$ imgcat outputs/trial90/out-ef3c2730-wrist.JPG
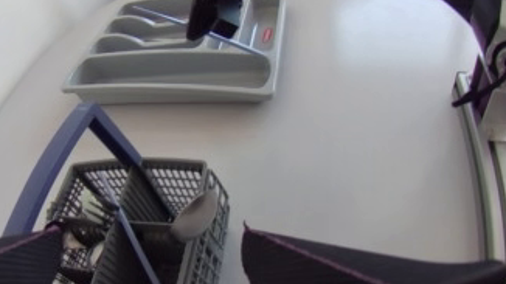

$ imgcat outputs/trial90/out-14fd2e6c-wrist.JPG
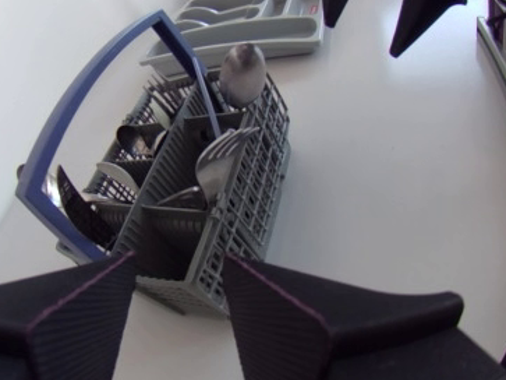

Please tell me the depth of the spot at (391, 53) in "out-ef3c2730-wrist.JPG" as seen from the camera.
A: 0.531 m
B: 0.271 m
A

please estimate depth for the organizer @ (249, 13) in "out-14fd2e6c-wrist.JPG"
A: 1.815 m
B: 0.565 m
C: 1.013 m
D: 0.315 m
B

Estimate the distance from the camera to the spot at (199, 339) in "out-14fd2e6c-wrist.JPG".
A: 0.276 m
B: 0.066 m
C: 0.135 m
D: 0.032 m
A

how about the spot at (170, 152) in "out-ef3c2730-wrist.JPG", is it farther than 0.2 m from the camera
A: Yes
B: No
A

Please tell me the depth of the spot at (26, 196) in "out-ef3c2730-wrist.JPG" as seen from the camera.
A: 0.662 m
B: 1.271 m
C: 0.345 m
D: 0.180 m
D

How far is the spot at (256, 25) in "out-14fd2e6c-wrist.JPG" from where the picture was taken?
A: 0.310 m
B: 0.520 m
B

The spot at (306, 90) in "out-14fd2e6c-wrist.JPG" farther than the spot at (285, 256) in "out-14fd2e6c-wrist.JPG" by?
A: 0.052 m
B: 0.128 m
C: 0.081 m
B

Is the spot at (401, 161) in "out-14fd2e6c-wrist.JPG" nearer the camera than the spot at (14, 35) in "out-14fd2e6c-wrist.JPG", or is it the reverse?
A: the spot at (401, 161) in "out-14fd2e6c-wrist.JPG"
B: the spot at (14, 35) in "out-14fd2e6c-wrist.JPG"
A

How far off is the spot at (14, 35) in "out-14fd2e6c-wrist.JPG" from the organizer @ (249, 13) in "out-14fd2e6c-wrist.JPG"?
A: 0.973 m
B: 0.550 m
B

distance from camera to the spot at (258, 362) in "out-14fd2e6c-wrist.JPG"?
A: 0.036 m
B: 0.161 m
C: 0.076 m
C

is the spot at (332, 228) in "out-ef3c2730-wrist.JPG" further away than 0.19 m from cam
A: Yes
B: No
A

